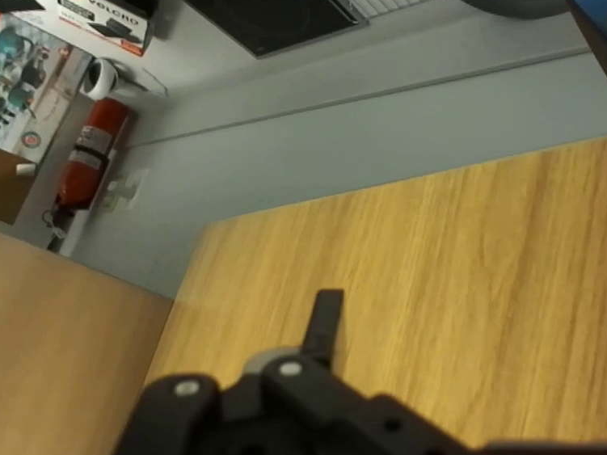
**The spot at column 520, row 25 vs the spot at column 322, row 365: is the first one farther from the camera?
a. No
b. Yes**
b

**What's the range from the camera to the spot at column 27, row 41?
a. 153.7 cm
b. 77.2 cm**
a

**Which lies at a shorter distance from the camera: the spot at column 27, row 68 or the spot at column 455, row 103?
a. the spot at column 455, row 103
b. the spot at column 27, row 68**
a

